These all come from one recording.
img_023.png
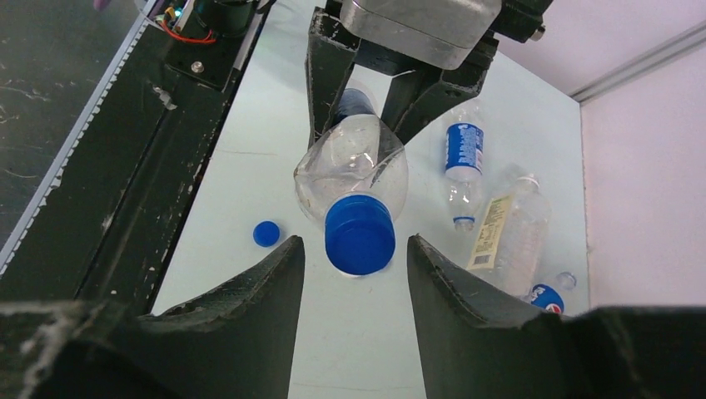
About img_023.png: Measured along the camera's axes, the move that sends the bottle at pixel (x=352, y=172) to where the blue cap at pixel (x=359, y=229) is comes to 0.3 centimetres to the right, 2.6 centimetres down and 3.7 centimetres back.
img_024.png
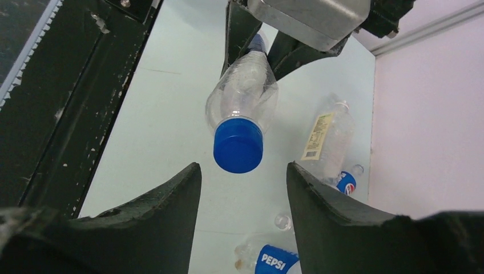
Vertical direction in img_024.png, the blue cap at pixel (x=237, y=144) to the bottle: up.
